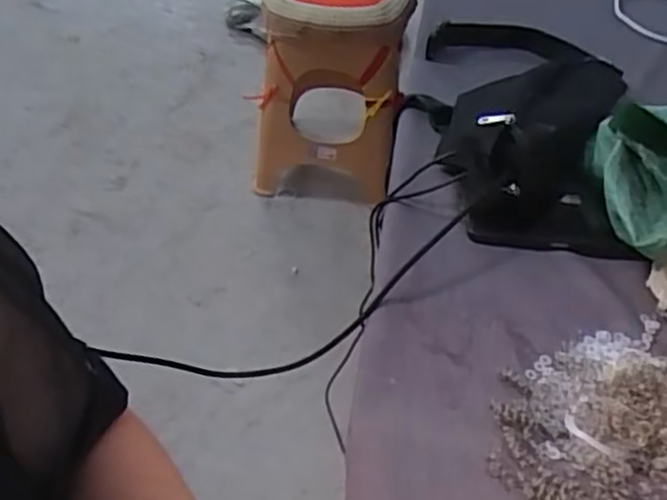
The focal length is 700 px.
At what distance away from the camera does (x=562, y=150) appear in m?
0.72

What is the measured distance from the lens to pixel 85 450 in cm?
35.7

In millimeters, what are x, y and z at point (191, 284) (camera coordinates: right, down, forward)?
(-313, 75, 1562)

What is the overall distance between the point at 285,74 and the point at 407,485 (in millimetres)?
1184

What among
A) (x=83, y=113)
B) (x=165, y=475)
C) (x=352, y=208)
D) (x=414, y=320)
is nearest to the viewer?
(x=165, y=475)

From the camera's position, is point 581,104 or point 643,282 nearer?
point 643,282

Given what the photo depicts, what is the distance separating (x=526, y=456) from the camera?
50.4cm

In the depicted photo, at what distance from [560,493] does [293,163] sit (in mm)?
1332

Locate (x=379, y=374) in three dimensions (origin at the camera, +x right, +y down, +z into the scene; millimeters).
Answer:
(37, 99, 564)

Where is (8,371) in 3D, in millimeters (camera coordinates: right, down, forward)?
(-140, 52, 309)

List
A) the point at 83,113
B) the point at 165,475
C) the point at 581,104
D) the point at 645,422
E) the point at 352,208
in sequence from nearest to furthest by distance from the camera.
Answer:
the point at 165,475 < the point at 645,422 < the point at 581,104 < the point at 352,208 < the point at 83,113

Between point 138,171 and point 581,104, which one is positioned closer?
point 581,104

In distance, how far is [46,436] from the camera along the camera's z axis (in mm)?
328

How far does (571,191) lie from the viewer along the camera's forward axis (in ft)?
2.35

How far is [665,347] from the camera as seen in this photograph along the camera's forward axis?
595mm

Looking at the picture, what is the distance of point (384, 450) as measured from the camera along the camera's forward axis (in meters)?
0.51

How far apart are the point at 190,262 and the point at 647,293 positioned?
1167mm

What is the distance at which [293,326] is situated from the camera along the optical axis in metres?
1.49

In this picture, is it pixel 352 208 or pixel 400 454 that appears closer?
pixel 400 454

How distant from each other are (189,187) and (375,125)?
52.2cm

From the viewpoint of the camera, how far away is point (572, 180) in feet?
2.34

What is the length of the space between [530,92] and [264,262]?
3.187 ft

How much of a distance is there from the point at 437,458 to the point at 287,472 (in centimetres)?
79.9
